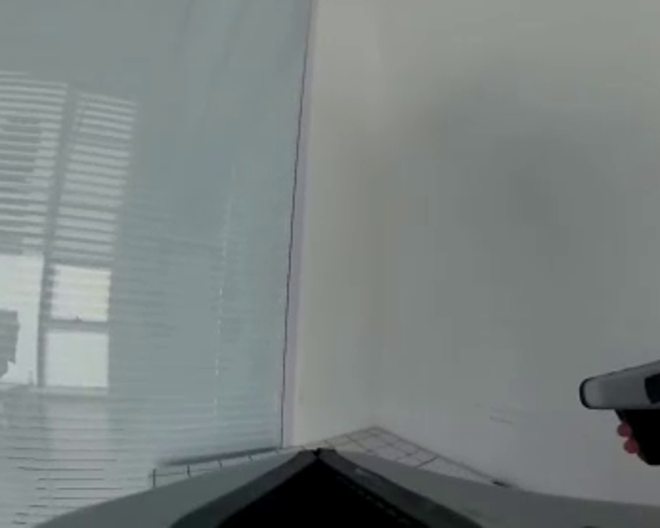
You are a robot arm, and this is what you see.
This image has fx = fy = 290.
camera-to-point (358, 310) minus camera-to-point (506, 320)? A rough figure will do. Roughly 0.24 m
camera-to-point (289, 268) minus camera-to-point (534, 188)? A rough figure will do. Roughly 0.16 m
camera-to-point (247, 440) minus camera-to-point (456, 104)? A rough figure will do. Roughly -0.16 m
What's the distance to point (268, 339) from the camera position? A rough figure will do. Roughly 0.64 m
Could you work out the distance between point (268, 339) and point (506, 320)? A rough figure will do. Roughly 0.52 m
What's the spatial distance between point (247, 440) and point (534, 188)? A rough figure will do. Roughly 0.83 m
